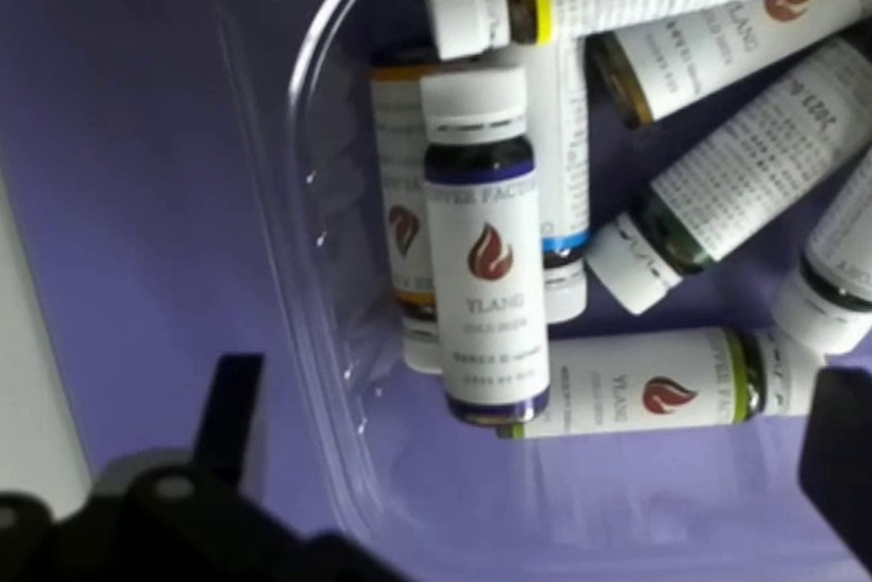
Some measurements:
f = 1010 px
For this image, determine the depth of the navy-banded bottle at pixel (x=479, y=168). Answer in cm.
20.6
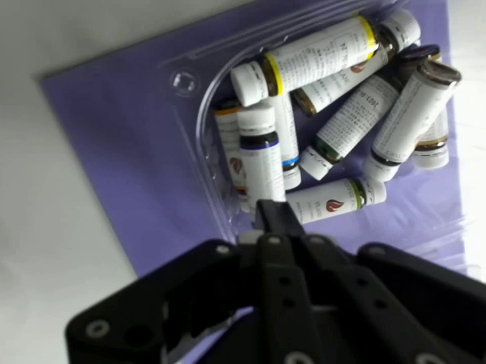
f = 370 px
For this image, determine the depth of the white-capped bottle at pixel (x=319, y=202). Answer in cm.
25.6
